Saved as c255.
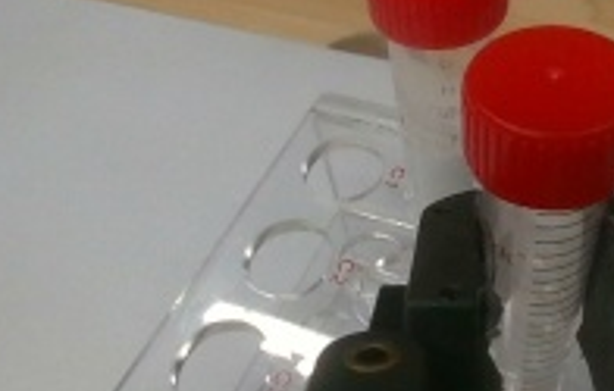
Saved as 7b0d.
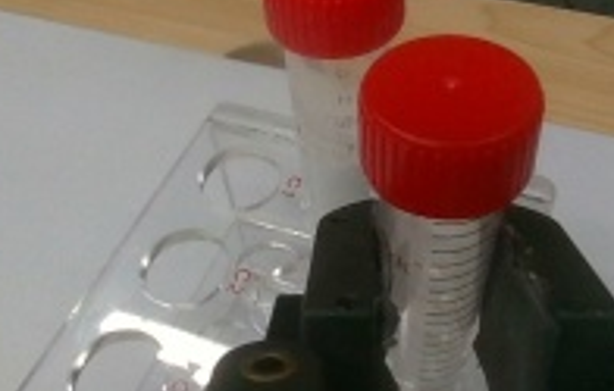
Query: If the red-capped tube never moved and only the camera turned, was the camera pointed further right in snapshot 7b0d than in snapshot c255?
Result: Yes
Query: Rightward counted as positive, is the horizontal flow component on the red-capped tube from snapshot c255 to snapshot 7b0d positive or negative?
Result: Negative
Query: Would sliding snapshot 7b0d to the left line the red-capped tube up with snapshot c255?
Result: No
